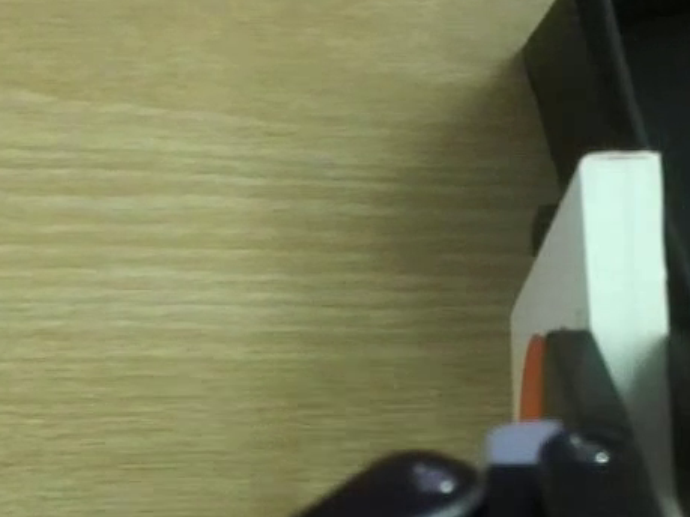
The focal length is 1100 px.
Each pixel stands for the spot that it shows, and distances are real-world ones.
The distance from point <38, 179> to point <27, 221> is 12 mm.
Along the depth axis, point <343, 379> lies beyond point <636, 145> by 54 mm.
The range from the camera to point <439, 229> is 319 mm.
